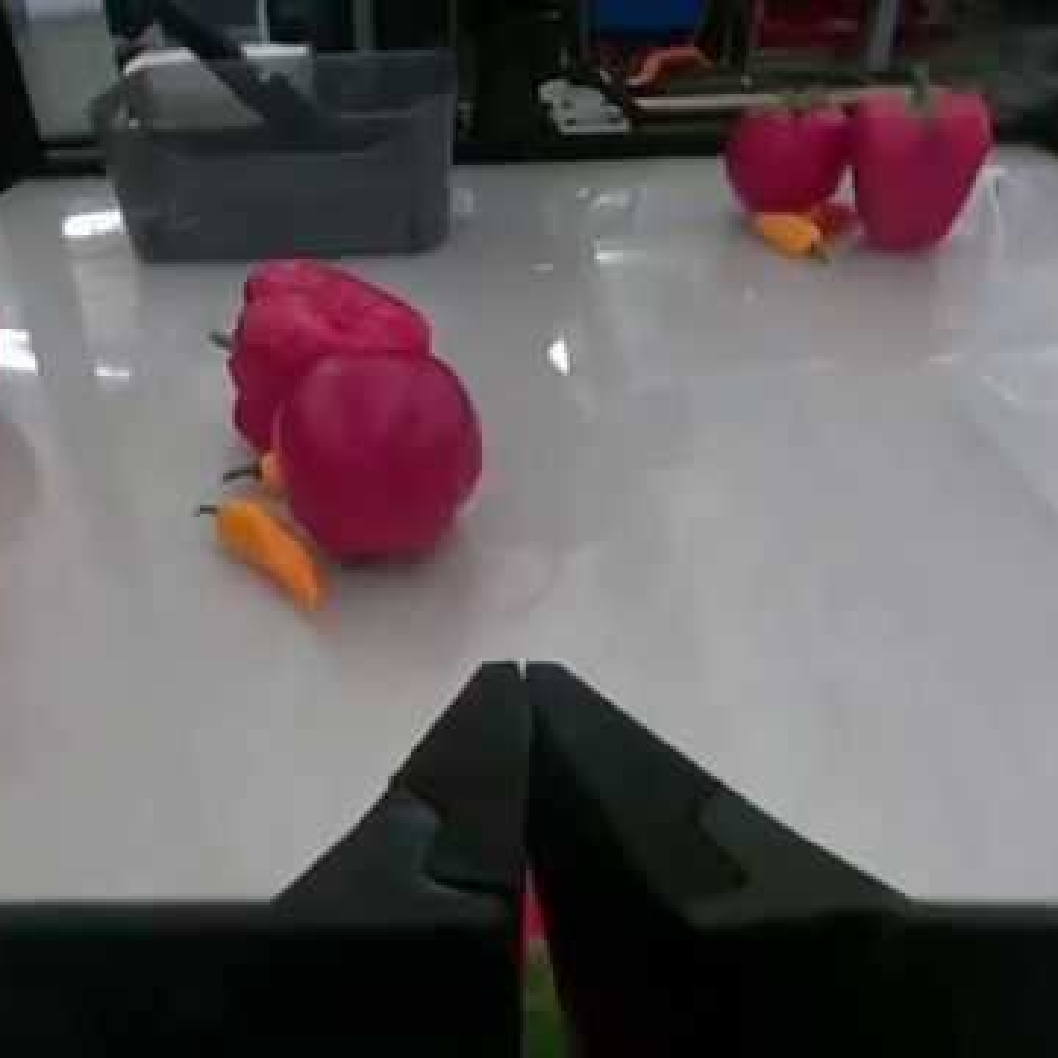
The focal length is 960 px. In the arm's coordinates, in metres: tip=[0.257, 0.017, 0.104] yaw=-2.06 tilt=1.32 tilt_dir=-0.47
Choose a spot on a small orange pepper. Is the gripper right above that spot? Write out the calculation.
Small orange pepper: pixel (254, 533)
Going straight down, the gripper lands: below the image
Gap right in the image ≈ -0.080 m
Gap up in the image ≈ 0.172 m
Image right, in the arm's axes = (cos(yaw), sin(yaw)) = (cos(-2.06), sin(-2.06)) = (-0.470, -0.883)
Image up, in the arm's axes = (-sin(yaw), cos(yaw)) = (0.883, -0.470)
Move = gap right × image right + gap up × image up = -0.080 × (-0.470, -0.883) + 0.172 × (0.883, -0.470) = (0.189, -0.010) m
Target = tip + move = (0.257, 0.017) + (0.189, -0.010) = (0.446, 0.007) m
Length of the move = √(0.189² + (-0.010)²) = 0.189 m
Lined up (within 0.02 m)? 0.189 ≥ 0.02, so no
